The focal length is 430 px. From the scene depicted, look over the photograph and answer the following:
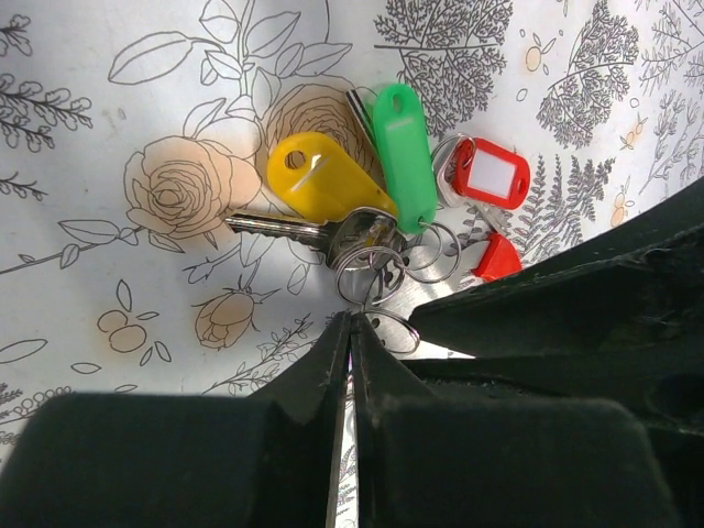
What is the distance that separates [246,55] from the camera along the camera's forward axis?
10.7cm

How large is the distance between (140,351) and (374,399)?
73 millimetres

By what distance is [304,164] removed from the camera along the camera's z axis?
116 millimetres

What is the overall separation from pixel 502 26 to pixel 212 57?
0.106m

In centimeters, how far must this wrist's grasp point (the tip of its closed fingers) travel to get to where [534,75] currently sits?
12.2

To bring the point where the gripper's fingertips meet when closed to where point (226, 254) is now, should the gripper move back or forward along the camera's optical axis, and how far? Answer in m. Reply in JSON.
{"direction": "back", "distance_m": 0.029}

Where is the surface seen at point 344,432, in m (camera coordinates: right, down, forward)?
(-0.004, 0.064, 0.167)

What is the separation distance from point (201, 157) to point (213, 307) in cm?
4.2

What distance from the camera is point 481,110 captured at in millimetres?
158

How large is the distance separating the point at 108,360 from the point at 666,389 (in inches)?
4.87

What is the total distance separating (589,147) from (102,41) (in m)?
0.202

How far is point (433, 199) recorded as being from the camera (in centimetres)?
14.6

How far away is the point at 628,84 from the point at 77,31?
229mm

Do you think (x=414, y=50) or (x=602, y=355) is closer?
(x=602, y=355)

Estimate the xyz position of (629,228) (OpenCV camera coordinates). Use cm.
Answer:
(6.7, -1.0, 10.4)

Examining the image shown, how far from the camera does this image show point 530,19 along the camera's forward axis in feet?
0.517

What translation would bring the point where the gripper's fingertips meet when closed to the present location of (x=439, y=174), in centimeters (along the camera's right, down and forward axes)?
(3.4, -5.3, 0.5)

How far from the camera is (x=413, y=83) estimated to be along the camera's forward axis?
0.451 feet

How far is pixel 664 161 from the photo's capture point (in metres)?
0.252

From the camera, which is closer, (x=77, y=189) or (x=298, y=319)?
(x=77, y=189)

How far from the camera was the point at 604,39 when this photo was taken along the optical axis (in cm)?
18.5

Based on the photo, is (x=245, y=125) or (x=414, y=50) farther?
(x=414, y=50)

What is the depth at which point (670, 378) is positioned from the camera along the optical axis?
0.072m

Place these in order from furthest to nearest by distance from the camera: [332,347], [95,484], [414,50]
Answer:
[414,50], [332,347], [95,484]

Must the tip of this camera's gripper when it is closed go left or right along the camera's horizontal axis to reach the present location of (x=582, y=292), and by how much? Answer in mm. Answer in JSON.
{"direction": "right", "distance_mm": 61}

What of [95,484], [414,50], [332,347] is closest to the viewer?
[95,484]

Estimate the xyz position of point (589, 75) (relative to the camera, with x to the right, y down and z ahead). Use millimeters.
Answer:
(104, -86, 187)
